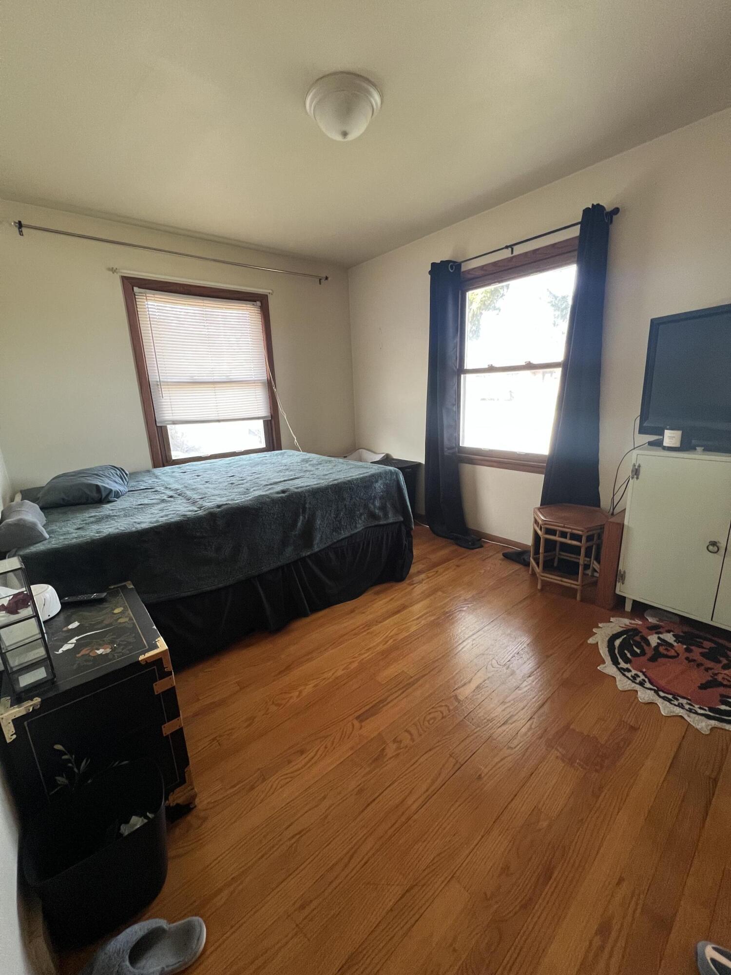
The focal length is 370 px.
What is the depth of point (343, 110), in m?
1.465
